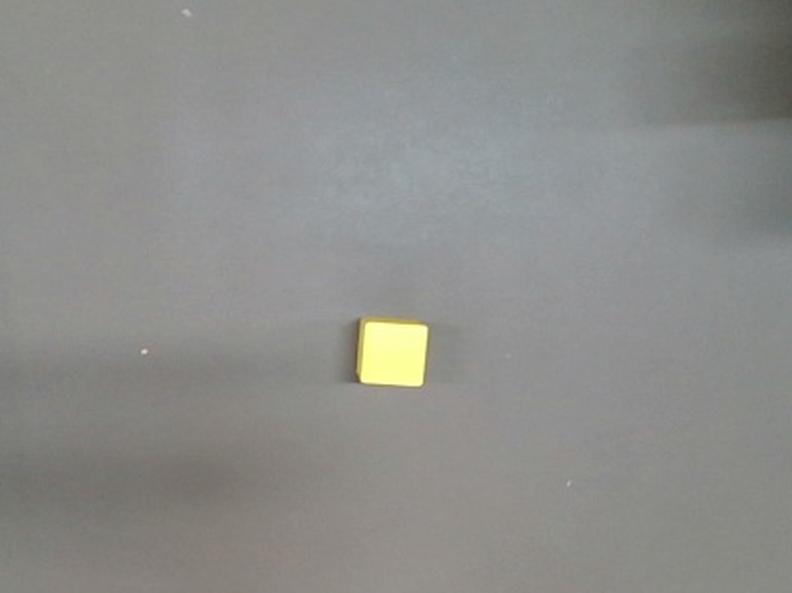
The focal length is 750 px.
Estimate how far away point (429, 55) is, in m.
0.595
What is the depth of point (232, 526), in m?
0.669
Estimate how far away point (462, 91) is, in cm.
60.1
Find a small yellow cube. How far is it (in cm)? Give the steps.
Location: (391, 342)
Edges: (358, 350), (425, 354)
Size in the image = √((425 − 358)² + (354 − 350)²) = 67 px
Actual size ≈ 5.3 cm
Depth = focal length × actual size ÷ size in the image = 750 × 5.3 ÷ 67 = 59.3 cm
